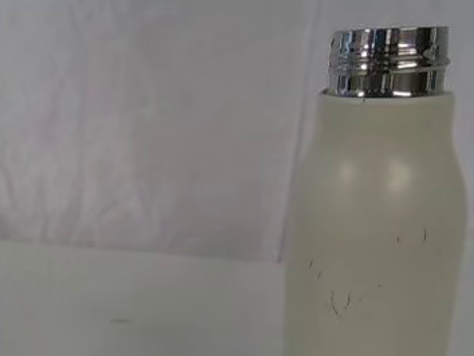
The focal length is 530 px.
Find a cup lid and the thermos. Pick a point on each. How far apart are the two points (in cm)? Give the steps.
Cup lid: pixel (390, 63), depth ≈ 18.6 cm
Thermos: pixel (374, 289), depth ≈ 19.8 cm
Offset in the image plane ≈ 8.1 cm
Depth offset = 19.8 - 18.6 = 1.2 cm
Straight-line distance = √(offset in the image plane² + depth offset²) = √(8.1² + 1.2²) = 8.2 cm
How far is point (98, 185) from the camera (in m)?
0.683
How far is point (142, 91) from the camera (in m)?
0.621
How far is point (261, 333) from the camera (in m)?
0.432
